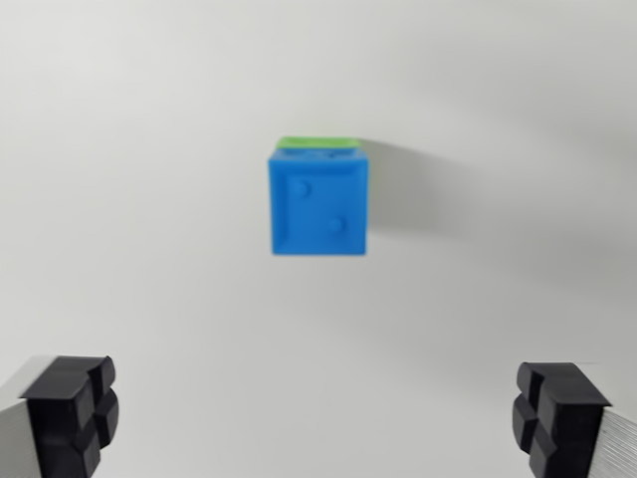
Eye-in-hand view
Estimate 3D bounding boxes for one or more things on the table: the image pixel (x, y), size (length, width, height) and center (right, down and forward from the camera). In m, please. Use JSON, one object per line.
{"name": "blue cube", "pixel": [318, 186], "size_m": [0.056, 0.052, 0.101], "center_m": [0.001, -0.033, 0.317]}

